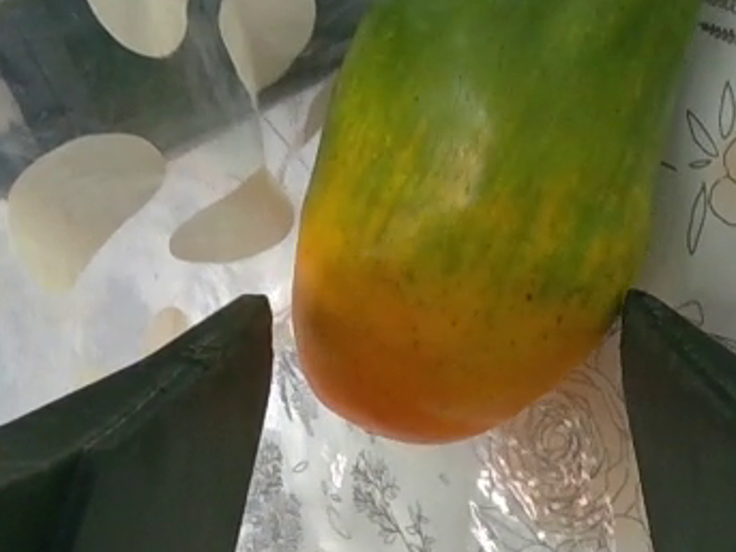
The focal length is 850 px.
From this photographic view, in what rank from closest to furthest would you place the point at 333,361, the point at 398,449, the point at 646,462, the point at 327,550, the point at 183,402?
the point at 183,402
the point at 646,462
the point at 333,361
the point at 398,449
the point at 327,550

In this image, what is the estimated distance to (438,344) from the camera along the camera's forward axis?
0.455ft

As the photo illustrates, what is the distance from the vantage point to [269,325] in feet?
0.49

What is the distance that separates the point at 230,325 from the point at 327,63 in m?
0.08

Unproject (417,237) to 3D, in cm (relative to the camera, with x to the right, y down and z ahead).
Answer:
(0.8, -0.6, 13.4)

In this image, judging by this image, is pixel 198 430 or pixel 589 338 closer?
pixel 198 430

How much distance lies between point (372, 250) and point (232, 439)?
36 mm

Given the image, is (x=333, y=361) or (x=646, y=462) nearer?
(x=646, y=462)

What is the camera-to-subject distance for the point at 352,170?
14.0 cm

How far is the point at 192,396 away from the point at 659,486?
6.6 centimetres

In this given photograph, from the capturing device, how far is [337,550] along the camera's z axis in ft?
0.78

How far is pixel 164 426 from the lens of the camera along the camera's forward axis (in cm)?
9.8

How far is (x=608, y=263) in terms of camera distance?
0.452 feet

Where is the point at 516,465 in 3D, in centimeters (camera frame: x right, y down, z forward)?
(3.3, 4.2, 19.0)

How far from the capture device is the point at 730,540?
0.09 meters

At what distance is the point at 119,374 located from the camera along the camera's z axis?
0.356 ft

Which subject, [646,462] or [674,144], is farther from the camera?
[674,144]

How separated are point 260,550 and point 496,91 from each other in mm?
185

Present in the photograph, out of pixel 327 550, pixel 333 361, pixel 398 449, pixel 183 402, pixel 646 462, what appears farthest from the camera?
pixel 327 550

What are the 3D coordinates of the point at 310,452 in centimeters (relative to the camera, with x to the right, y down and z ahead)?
(-1.6, 4.9, 24.6)

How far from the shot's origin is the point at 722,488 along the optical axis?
0.302 ft

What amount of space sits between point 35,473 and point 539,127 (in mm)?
86
